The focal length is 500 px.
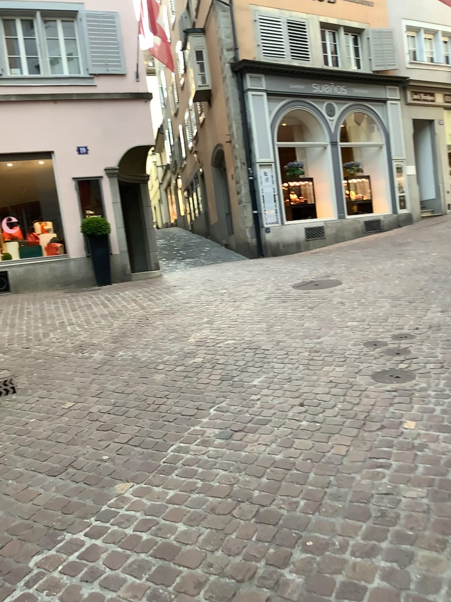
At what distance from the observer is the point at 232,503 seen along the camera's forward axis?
7.37 feet

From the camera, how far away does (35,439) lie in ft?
10.4

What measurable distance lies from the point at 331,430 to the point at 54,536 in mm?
1502

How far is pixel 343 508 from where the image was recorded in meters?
2.10

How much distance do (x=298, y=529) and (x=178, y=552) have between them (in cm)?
48

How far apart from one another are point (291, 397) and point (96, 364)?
2042mm

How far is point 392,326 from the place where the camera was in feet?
15.3

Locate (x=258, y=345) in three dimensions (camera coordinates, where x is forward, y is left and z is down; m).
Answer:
(4.57, -0.31, 0.47)

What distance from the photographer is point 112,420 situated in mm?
3311

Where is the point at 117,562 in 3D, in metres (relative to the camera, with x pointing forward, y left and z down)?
(1.97, 0.42, 1.05)

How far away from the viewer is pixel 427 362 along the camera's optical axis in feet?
12.0

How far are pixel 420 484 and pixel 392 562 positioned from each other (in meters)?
0.52

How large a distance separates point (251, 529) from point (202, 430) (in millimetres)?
1012

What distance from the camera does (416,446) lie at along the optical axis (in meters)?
2.49

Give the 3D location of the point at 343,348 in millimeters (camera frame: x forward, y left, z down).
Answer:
(4230, -1001, 453)

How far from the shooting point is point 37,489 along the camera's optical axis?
2.58m

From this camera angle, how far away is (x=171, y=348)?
4.81m

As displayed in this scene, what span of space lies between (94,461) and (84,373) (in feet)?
5.39
